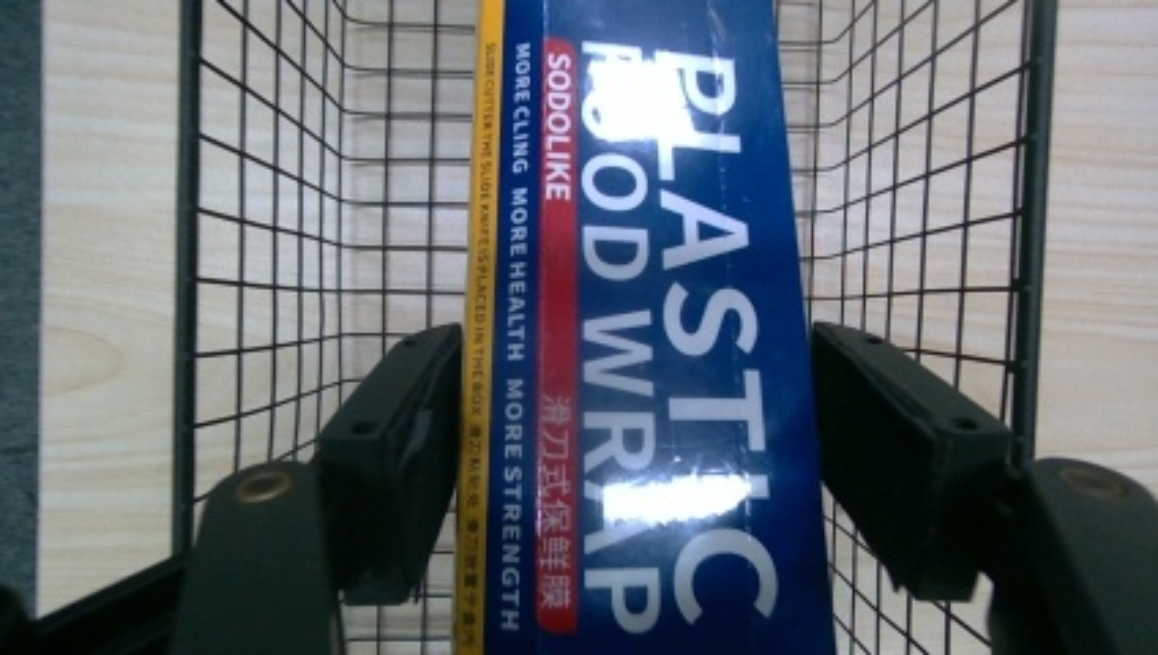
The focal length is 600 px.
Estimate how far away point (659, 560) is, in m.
0.069
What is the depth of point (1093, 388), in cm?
18.9
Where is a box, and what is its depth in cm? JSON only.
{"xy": [640, 539], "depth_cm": 6.9}
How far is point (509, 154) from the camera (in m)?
0.077
